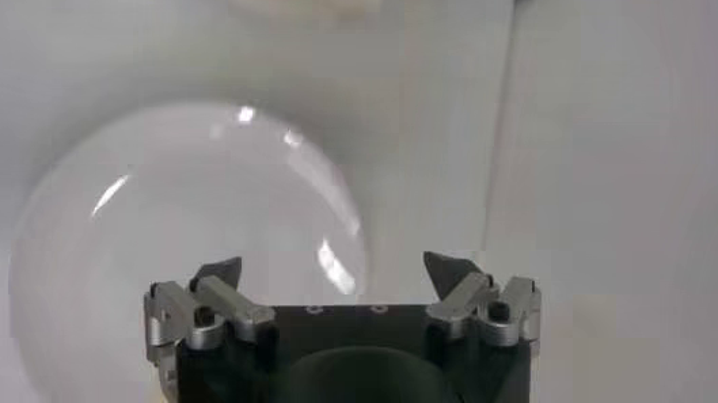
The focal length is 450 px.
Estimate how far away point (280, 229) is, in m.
0.44
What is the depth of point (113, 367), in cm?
39.4
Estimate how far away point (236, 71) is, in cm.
44.0
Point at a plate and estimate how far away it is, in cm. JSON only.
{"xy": [198, 185], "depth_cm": 41.9}
